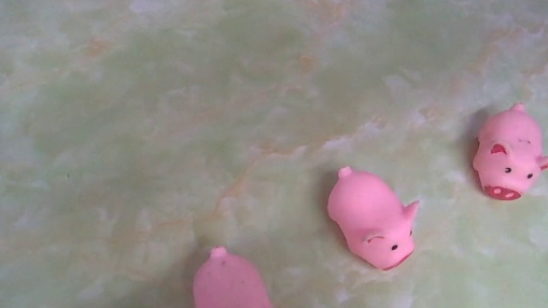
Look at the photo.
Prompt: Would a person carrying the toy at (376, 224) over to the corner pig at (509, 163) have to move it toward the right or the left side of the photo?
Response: right

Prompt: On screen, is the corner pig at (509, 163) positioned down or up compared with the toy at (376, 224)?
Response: up

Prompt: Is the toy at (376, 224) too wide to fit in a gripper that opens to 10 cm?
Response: no

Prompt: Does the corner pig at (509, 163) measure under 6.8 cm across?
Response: yes

